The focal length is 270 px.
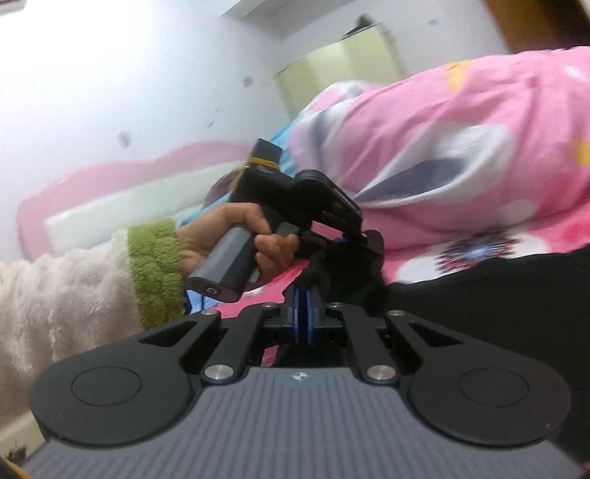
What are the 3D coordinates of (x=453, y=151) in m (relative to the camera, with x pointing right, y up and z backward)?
(0.242, 0.118, -0.372)

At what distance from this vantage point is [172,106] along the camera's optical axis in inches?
57.39

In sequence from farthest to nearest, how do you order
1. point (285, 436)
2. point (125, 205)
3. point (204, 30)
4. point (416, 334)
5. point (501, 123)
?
point (204, 30) > point (125, 205) > point (501, 123) > point (416, 334) > point (285, 436)

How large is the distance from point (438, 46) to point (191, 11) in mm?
2261

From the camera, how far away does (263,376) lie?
54 millimetres

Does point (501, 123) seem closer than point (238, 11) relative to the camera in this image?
Yes

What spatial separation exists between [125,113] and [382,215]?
4.790ft

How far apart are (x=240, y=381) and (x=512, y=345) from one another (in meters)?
0.234

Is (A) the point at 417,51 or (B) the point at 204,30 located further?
(A) the point at 417,51

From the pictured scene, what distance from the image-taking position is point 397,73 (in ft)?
6.350

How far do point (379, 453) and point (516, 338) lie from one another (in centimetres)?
23.2

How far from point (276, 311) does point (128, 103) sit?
64.72 inches

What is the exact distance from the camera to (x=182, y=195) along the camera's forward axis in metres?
1.345

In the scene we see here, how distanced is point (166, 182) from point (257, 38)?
6.330ft

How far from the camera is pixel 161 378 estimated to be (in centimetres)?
4.8

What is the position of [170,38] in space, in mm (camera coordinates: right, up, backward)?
(-930, 1359, -1462)

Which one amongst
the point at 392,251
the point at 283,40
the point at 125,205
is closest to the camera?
the point at 392,251

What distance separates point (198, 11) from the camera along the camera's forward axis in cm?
167.3

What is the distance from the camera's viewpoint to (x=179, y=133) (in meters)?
1.477

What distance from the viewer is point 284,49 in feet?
8.482

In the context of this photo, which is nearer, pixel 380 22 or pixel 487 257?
pixel 487 257

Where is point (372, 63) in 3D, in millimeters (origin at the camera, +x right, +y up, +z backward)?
(621, 1383, -1974)

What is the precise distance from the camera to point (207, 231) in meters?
0.242
